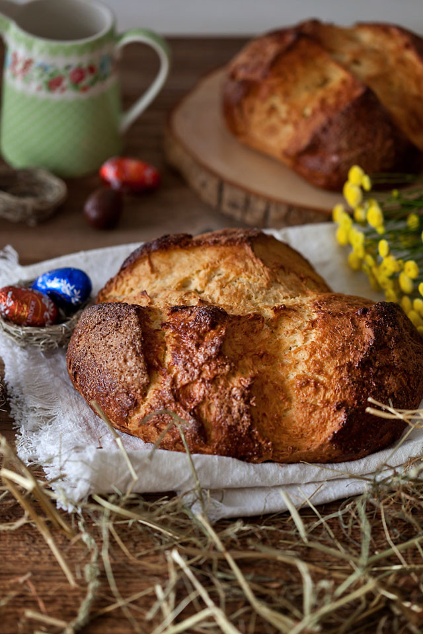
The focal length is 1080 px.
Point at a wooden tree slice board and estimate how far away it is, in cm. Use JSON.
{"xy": [236, 166], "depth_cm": 78.1}
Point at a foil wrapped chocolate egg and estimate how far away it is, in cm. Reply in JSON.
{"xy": [129, 175], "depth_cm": 77.5}
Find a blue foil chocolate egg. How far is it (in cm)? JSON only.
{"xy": [65, 286], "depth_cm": 62.6}
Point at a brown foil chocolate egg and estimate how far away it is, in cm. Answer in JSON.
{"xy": [103, 209], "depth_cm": 74.1}
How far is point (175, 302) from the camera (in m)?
0.599
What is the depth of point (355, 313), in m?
0.591
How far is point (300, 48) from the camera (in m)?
0.762
